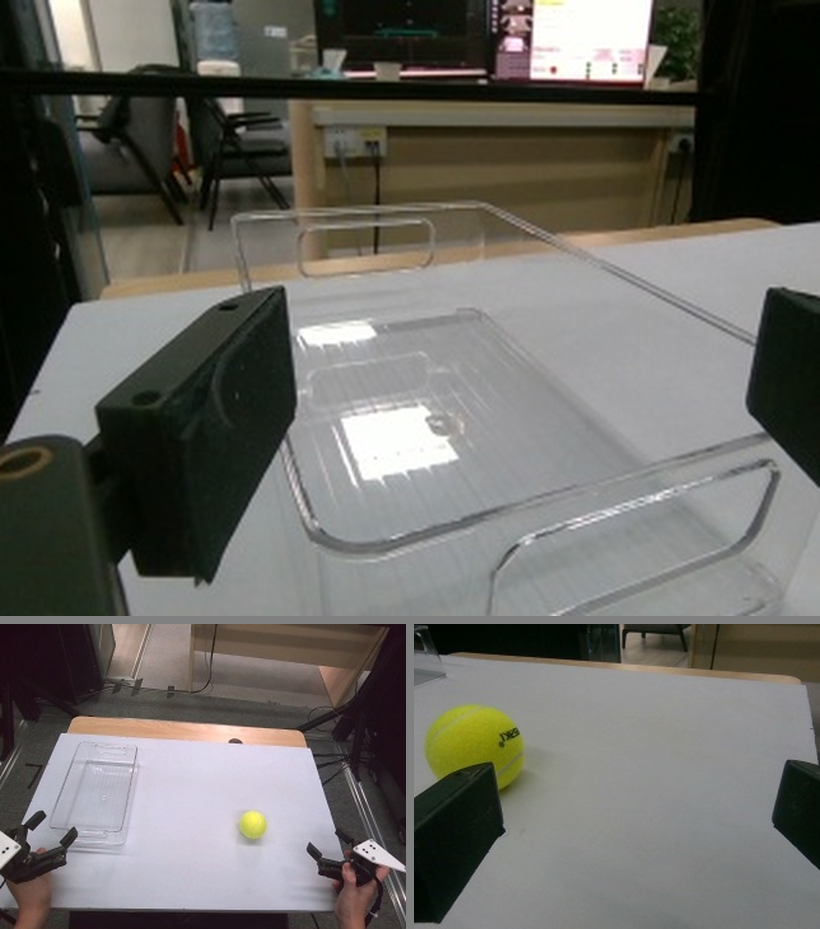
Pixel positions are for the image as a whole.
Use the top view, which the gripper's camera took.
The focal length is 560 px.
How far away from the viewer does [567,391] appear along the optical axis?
0.301 metres

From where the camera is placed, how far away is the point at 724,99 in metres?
1.000

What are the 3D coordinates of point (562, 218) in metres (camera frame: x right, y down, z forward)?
(0.469, -0.271, 1.669)

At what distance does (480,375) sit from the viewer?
32.1 centimetres

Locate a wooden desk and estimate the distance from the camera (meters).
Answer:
(486, 155), 1.464 meters

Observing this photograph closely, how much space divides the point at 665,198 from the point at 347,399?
1723 mm

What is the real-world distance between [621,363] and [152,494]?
11.84 inches

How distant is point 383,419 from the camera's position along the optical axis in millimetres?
286

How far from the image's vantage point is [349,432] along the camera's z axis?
276 mm

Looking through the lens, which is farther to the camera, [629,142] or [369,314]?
[629,142]

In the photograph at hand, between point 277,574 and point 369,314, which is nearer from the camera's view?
point 277,574

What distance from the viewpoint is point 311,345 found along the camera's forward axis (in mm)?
362

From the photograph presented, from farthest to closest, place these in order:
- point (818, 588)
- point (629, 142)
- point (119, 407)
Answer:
1. point (629, 142)
2. point (818, 588)
3. point (119, 407)

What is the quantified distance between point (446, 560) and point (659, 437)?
0.128 m

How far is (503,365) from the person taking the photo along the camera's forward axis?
0.330 m

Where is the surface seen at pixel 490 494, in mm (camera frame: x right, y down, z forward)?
(35, 79, 234)

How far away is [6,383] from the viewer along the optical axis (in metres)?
1.068

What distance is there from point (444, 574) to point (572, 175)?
1.588m

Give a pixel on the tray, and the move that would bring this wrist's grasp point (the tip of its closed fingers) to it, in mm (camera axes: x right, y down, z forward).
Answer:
(460, 425), offset (5, 57, 170)
